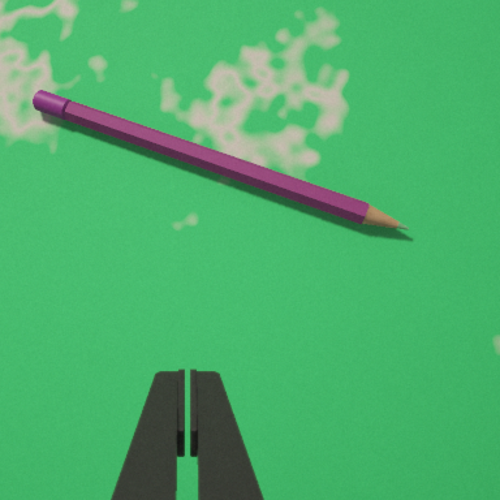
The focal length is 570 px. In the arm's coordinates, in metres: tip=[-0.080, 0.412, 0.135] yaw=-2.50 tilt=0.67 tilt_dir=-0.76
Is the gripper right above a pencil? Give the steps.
Pencil: at (214, 160)
Spot straight below the gripper: (212, 374)
Offset right in the image ≈ 0.001 m
Offset up in the image ≈ 0.065 m
Image right, in the arm's axes = (cos(yaw), sin(yaw)) = (cos(-2.50), sin(-2.50)) = (-0.801, -0.598)
Image up, in the arm's axes = (-sin(yaw), cos(yaw)) = (0.598, -0.801)
Move = offset right × image right + offset up × image up = 0.001 × (-0.801, -0.598) + 0.065 × (0.598, -0.801) = (0.038, -0.053) m
Goal = tip + move = (-0.080, 0.412) + (0.038, -0.053) = (-0.042, 0.359) m
Length of the move = √(0.038² + (-0.053)²) = 0.065 m
Lined up (within 0.02 m)? 0.065 ≥ 0.02, so no
